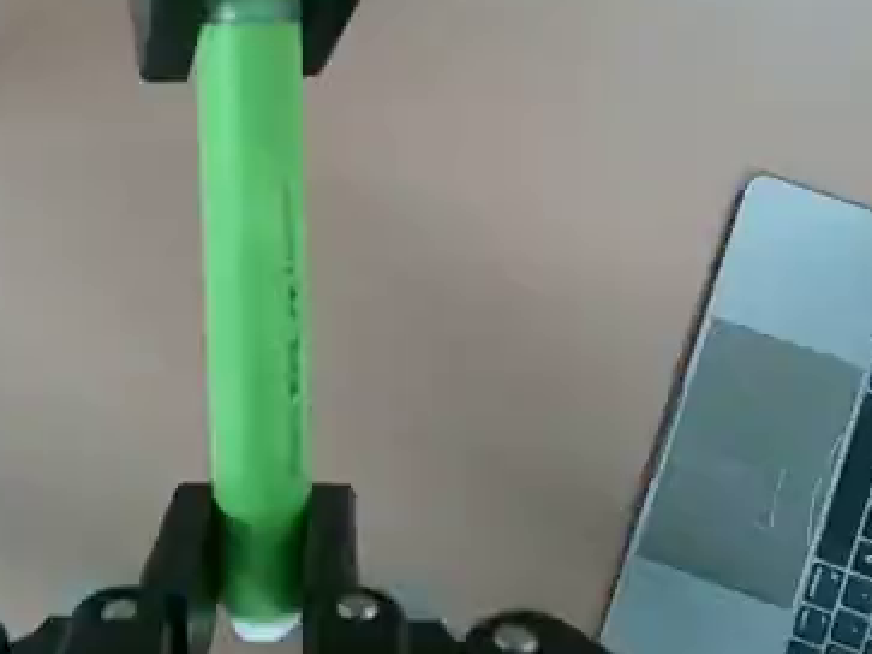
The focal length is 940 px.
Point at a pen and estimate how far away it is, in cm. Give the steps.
Pixel: (258, 268)
Opposite edges: (205, 295), (305, 293)
Size in the image = √((305 − 205)² + (295 − 293)²) = 100 px
Physical size ≈ 1.5 cm
Distance from the camera = focal length × physical size ÷ size in the image = 940 × 1.5 ÷ 100 = 14.1 cm
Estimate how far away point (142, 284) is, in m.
0.544
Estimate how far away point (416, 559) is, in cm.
51.7
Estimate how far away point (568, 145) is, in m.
0.534
